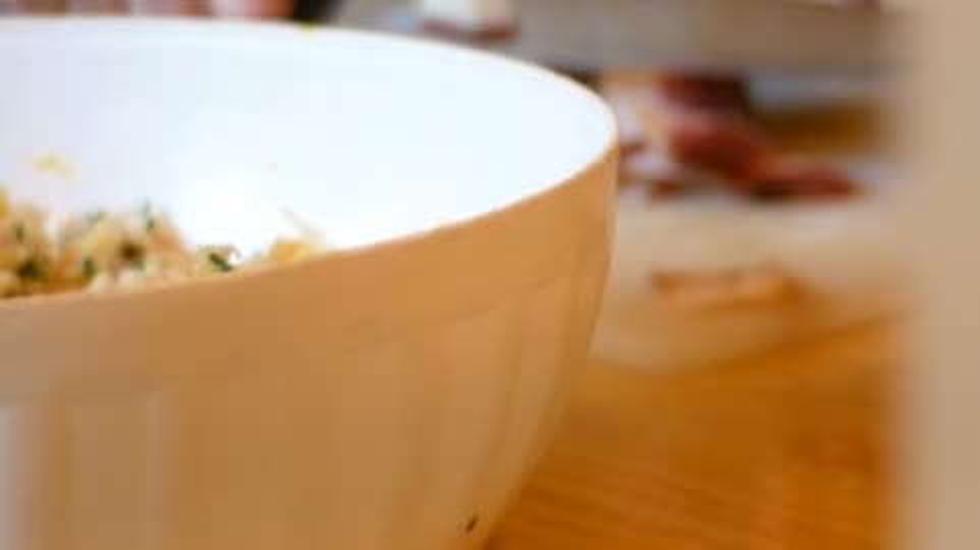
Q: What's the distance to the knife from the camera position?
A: 73.7 centimetres
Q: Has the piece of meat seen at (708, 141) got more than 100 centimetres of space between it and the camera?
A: no
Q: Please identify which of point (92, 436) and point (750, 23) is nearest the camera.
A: point (92, 436)
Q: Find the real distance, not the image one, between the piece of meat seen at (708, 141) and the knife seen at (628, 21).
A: 10.2 centimetres
